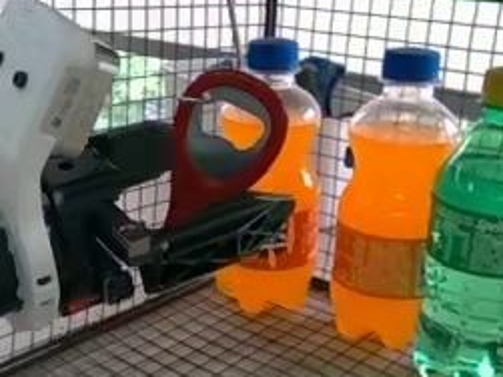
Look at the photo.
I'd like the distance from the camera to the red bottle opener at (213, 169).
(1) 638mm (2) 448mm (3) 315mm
3
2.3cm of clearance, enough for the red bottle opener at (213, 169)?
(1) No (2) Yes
1
